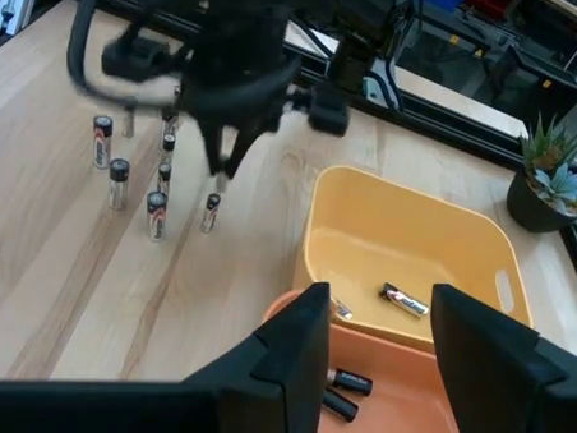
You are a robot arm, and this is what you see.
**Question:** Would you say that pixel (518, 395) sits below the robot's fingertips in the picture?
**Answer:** Yep.

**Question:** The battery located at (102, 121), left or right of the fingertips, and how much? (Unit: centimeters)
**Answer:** Left 20.5 cm.

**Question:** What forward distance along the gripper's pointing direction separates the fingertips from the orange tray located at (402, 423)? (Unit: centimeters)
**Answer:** About 15.1 cm.

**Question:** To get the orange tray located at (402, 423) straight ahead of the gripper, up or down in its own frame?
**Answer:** Down.

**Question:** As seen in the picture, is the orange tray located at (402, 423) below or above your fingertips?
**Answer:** Below.

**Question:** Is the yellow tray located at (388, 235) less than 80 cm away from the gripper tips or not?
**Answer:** Yep.

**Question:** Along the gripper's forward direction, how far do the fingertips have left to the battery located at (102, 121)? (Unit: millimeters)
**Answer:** About 241 mm.

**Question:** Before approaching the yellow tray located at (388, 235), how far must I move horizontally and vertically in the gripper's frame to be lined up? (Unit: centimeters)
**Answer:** Right 3.4 cm and down 10.2 cm.

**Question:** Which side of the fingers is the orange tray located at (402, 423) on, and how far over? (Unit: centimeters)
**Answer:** Right 3.5 cm.

